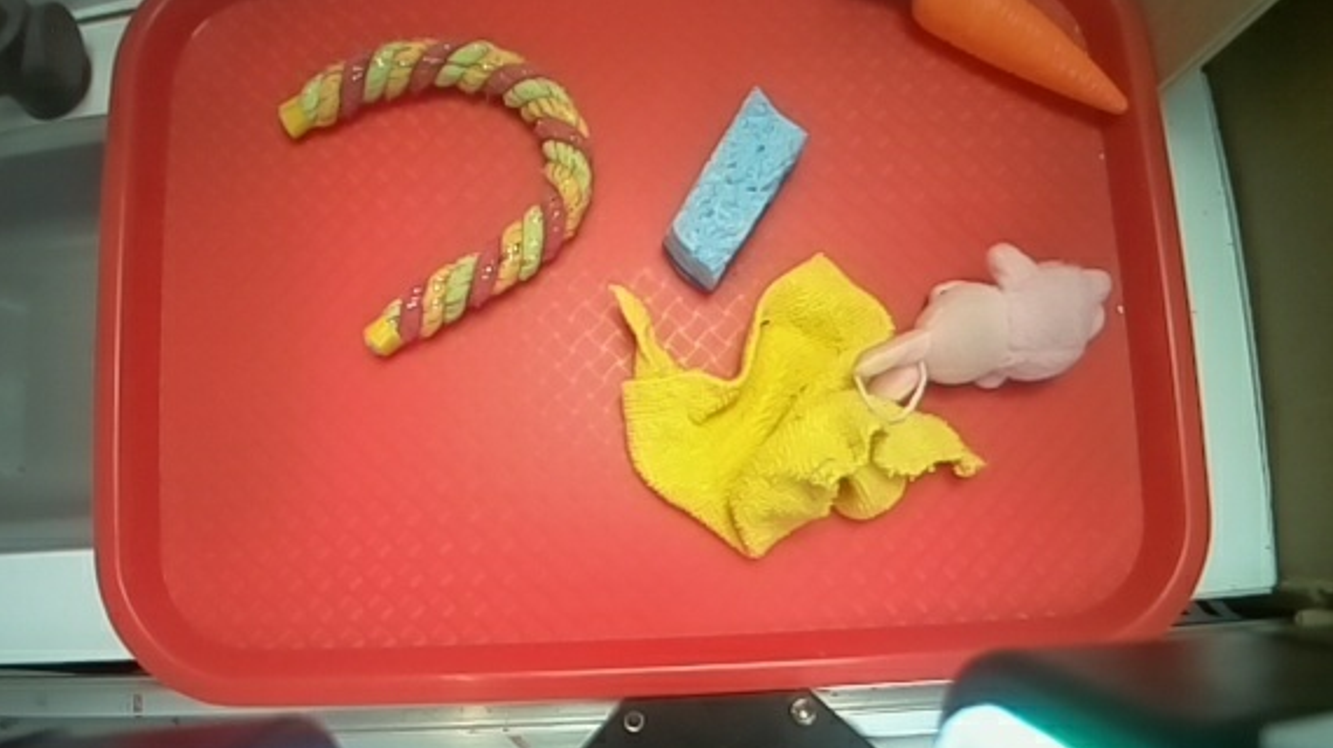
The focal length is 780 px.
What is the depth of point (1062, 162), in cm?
30.3
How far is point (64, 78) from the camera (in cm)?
28.8
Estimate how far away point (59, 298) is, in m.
0.295
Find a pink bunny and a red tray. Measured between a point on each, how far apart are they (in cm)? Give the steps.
Pink bunny: at (1018, 321), depth ≈ 26.7 cm
Red tray: at (417, 599), depth ≈ 28.6 cm
Difference in the image plane ≈ 23.8 cm
Depth difference = 28.6 − 26.7 = 1.9 cm
Straight-line distance = √(difference in the image plane² + depth difference²) = √(23.8² + 1.9²) = 23.9 cm
